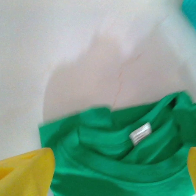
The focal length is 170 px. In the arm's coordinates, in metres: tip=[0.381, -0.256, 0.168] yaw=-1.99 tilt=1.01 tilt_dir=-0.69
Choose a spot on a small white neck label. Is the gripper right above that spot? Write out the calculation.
Small white neck label: at (140, 133)
Going straight down, the gripper lands at: (82, 170)
Error right in the image ≈ 0.071 m
Error up in the image ≈ 0.046 m
Image right, in the arm's axes = (cos(yaw), sin(yaw)) = (cos(-1.99), sin(-1.99)) = (-0.407, -0.913)
Image up, in the arm's axes = (-sin(yaw), cos(yaw)) = (0.913, -0.407)
Move = error right · image right + error up · image up = 0.071 · (-0.407, -0.913) + 0.046 · (0.913, -0.407) = (0.013, -0.084) m
Target = tip + move = (0.381, -0.256) + (0.013, -0.084) = (0.394, -0.340) m
Length of the move = √(0.013² + (-0.084)²) = 0.085 m
Lined up (within 0.02 m)? 0.085 ≥ 0.02, so no
